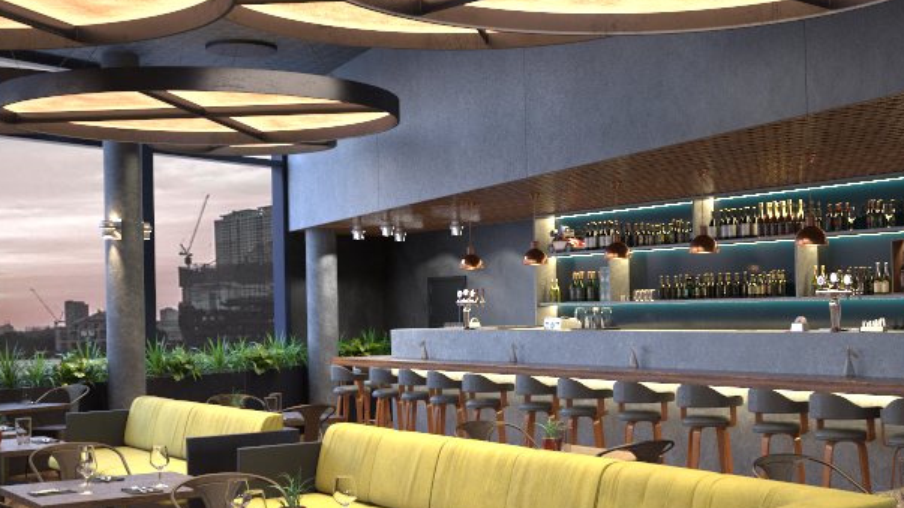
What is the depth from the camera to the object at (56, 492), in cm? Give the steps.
Edges: (27, 493), (79, 489)
Actual size across the view ≈ 25.7 cm
Size in pixels = √((79 − 27)² + (493 − 489)²) = 52 px
Focal length ≈ 1330 px
Depth = focal length × actual size ÷ size in pixels = 1330 × 25.7 ÷ 52 = 657.3 cm
